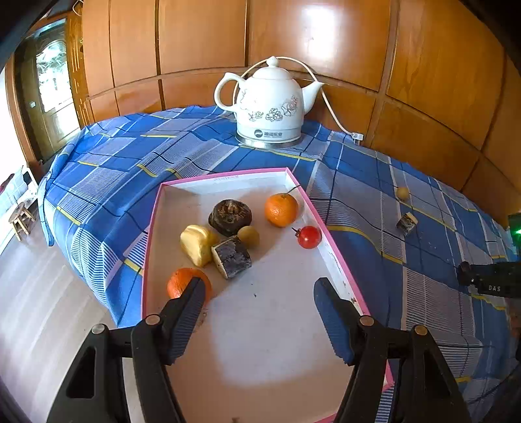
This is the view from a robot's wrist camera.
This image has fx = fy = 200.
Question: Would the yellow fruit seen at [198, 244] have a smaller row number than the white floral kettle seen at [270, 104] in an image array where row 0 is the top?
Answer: no

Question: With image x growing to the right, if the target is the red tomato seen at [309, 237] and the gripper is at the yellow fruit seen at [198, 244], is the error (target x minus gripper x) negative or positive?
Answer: positive

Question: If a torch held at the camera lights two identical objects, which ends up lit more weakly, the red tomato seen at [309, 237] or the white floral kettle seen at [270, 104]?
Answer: the white floral kettle

